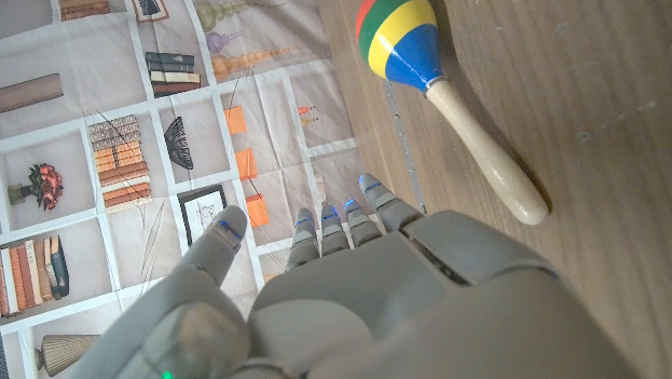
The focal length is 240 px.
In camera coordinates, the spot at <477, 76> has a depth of sixteen centimetres.
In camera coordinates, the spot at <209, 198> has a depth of fifty-two centimetres.
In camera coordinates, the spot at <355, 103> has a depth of forty-eight centimetres.
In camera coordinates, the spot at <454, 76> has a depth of eighteen centimetres.
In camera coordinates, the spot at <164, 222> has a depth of fifty centimetres.
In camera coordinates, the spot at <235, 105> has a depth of fifty-four centimetres.
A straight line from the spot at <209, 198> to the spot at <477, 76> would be fifty-two centimetres long.
